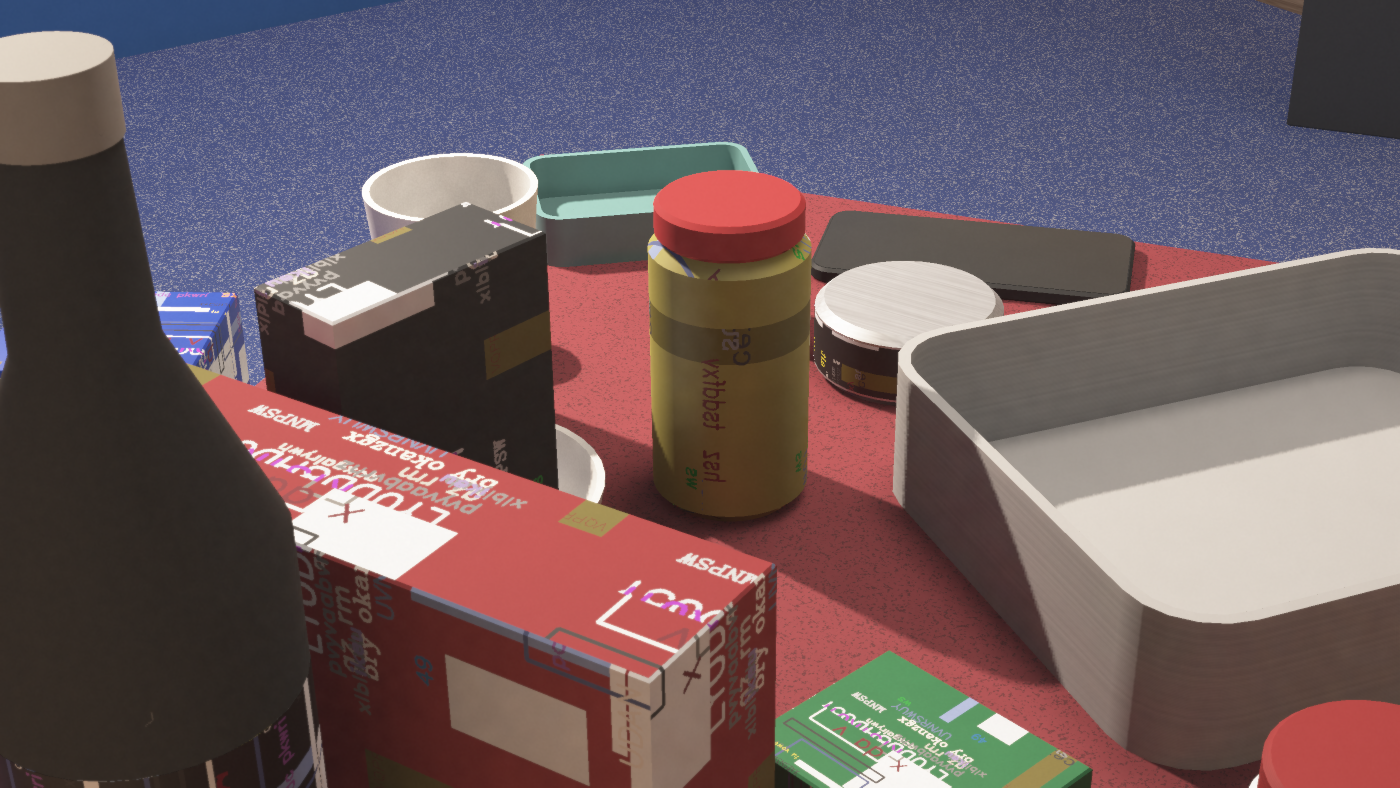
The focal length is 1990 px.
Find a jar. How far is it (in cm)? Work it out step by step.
Location: (729, 343)
Edges: (730, 170), (730, 521)
Span in pixels = 521 - 170 = 351 px
True span: about 13.8 cm
Distance from the camera = focal length * true span / span in pixels = 1990 * 13.8 / 351 = 78.2 cm
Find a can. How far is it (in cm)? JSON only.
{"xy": [888, 318], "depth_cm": 87.9}
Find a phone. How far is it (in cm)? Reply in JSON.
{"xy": [983, 254], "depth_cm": 100.0}
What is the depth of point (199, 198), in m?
3.225
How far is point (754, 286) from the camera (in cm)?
74.4
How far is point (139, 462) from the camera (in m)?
0.415
